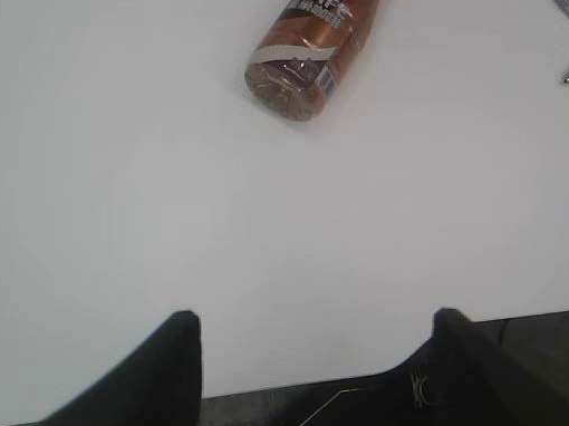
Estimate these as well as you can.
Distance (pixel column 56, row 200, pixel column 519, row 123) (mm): 330
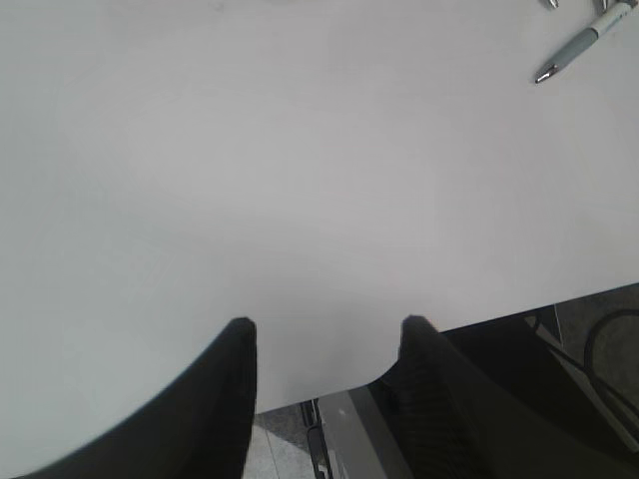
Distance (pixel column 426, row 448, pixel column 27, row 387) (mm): 340
